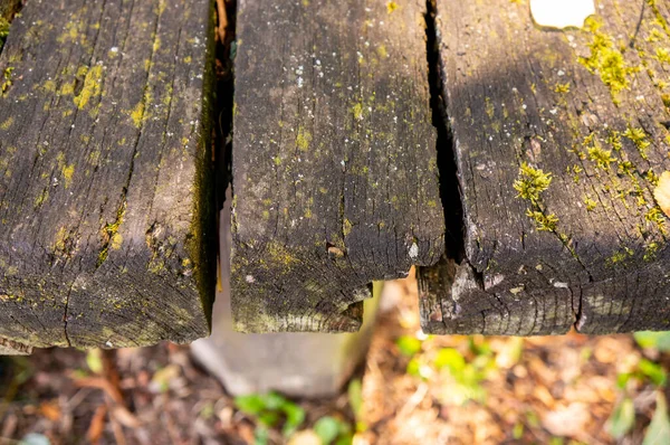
- the surface at (558,153) depth from viewpoint: 495 mm.
- the green leaf located at (622,418) distance to camera: 816 mm.
- camera-to-fallen dry leaf located at (567,419) distance: 859 mm.
- the surface at (604,285) camera depth: 493 mm.
- distance from camera to the surface at (411,84): 512 mm.
